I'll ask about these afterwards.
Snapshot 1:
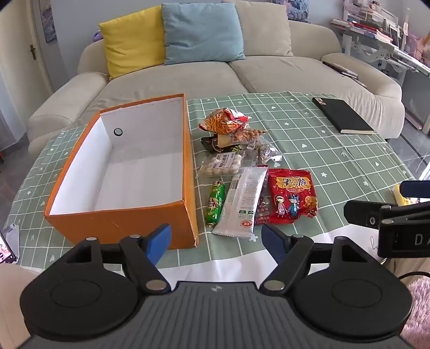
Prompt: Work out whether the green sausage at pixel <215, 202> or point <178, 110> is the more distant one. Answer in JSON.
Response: {"answer": "point <178, 110>"}

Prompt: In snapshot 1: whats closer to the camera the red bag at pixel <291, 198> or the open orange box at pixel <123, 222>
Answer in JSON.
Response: {"answer": "open orange box"}

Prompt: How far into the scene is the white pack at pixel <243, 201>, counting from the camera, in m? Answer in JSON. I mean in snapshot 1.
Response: {"answer_m": 0.32}

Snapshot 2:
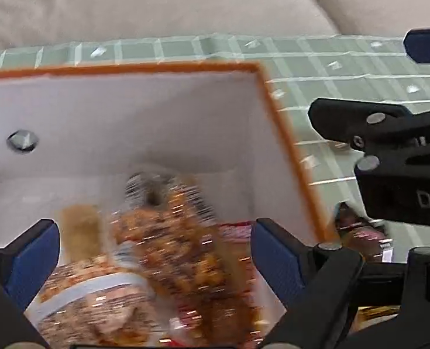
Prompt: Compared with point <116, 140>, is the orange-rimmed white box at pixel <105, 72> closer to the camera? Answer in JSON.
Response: {"answer": true}

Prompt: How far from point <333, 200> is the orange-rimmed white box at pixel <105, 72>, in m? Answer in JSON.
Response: {"answer_m": 0.22}

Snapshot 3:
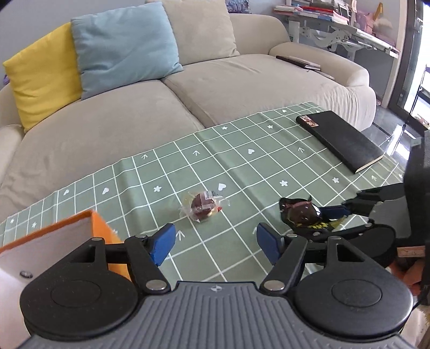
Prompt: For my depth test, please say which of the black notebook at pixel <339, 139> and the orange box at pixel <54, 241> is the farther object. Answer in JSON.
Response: {"answer": "black notebook"}

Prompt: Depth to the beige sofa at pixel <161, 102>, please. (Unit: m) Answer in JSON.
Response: {"answer_m": 0.55}

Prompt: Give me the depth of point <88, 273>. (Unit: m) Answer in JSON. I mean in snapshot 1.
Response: {"answer_m": 0.06}

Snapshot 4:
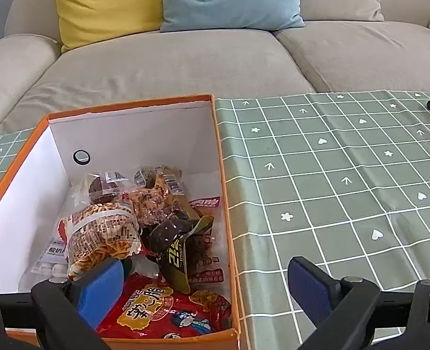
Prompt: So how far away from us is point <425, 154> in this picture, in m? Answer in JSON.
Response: {"answer_m": 0.48}

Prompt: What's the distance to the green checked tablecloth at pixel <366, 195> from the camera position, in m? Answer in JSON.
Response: {"answer_m": 0.41}

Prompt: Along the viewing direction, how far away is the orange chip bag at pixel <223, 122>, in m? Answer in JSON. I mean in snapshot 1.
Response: {"answer_m": 0.40}

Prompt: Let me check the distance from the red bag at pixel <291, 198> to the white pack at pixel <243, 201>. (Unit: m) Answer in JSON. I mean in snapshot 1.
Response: {"answer_m": 0.08}

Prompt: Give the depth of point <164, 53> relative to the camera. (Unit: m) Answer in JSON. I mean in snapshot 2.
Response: {"answer_m": 0.49}

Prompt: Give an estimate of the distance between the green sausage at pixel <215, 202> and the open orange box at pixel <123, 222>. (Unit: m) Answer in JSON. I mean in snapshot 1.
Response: {"answer_m": 0.15}

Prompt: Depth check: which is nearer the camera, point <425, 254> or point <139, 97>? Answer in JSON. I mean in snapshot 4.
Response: {"answer": "point <425, 254>"}

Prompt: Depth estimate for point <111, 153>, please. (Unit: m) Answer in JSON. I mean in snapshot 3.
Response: {"answer_m": 0.41}

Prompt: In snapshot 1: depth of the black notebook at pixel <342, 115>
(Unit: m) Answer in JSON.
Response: {"answer_m": 0.52}

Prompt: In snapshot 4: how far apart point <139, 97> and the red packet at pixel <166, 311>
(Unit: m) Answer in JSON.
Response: {"answer_m": 0.49}

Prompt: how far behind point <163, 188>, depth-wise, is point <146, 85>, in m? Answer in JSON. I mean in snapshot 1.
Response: {"answer_m": 0.39}

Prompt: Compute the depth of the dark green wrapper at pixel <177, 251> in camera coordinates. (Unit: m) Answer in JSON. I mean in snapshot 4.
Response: {"answer_m": 0.32}

